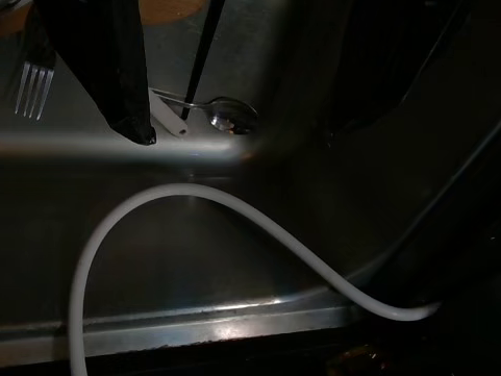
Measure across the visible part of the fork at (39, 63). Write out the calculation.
True size: about 2.7 cm
Opposite edges: (21, 61), (54, 65)
Apparent size = sqrt((54 - 21)^2 + (65 - 61)^2) = 33 px
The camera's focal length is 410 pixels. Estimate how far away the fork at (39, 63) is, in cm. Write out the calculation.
Depth = focal length * true size / apparent size = 410 * 2.7 / 33 = 33.5 cm
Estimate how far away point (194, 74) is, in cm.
40.4
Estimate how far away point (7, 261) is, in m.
0.324
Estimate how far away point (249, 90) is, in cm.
42.8
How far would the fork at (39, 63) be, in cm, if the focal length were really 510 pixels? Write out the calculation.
Depth = focal length * true size / apparent size = 510 * 2.7 / 33 = 41.7 cm
